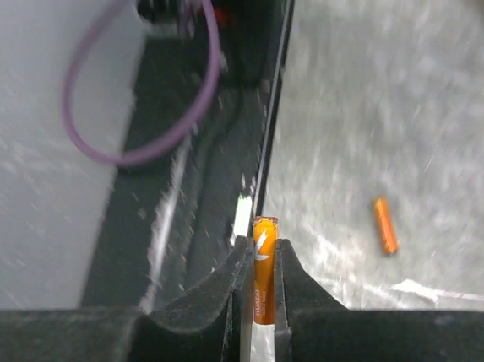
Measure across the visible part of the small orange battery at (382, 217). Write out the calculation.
Actual size ~ 4.3 cm
Endpoints: (378, 198), (392, 254)
Size in pixels = sqrt((392 - 378)**2 + (254 - 198)**2) = 58 px
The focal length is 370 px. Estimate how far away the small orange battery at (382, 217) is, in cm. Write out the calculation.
Distance from the camera = focal length * actual size / size in pixels = 370 * 4.3 / 58 = 27.4 cm
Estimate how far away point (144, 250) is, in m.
0.280
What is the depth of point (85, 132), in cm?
31.6
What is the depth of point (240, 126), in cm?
31.1
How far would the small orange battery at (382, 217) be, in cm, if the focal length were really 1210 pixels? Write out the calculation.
Distance from the camera = focal length * actual size / size in pixels = 1210 * 4.3 / 58 = 89.7 cm
